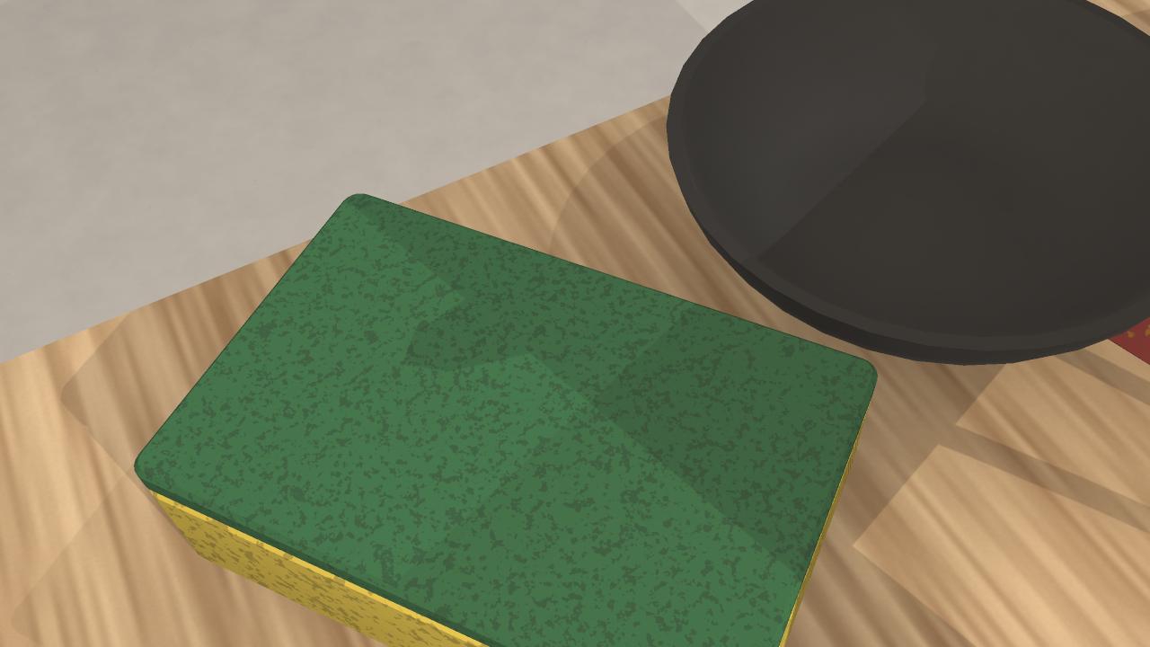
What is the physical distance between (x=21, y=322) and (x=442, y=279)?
136.2 cm

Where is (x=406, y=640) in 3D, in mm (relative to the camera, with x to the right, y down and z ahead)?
(-29, 54, 184)

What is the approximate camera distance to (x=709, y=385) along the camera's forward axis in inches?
7.27

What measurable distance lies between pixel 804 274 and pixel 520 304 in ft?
0.232

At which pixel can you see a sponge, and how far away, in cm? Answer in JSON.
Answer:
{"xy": [509, 447], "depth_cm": 17.9}

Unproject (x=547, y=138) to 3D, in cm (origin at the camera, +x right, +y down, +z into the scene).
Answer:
(-3.9, -26.3, 153.1)

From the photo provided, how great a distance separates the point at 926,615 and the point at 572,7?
5.303 feet

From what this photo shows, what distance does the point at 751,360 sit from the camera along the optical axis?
0.187 metres

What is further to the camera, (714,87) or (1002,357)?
(714,87)

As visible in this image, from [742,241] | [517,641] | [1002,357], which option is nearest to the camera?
[517,641]

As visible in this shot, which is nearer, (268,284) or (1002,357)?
(1002,357)

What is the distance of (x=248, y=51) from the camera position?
1687 millimetres

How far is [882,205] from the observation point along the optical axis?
0.247 meters

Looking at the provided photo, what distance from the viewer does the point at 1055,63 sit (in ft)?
0.826

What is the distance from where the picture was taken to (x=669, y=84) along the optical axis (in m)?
1.587

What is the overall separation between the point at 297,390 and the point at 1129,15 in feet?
0.791

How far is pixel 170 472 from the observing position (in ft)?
0.591

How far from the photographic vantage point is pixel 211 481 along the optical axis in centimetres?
17.9
